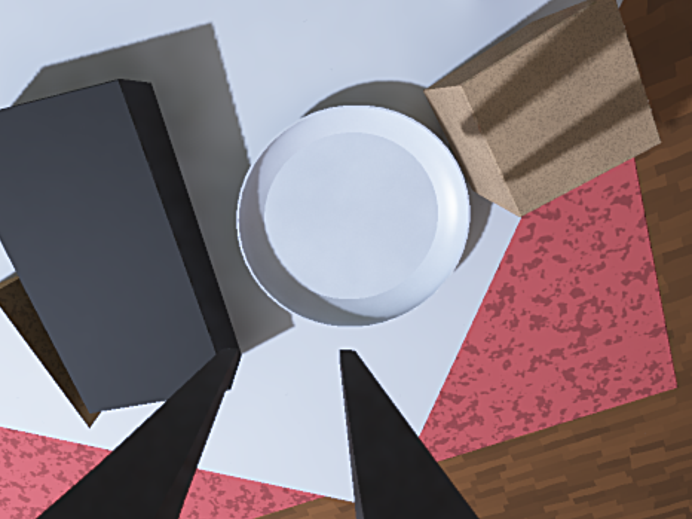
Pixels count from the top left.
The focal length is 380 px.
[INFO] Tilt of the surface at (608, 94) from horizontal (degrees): 0 degrees
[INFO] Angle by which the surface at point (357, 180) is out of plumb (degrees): 90 degrees
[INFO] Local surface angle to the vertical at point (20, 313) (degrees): 0 degrees
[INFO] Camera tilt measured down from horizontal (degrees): 67 degrees
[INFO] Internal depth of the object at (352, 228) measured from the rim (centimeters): 1.3cm
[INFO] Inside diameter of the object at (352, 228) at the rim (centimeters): 14.6cm
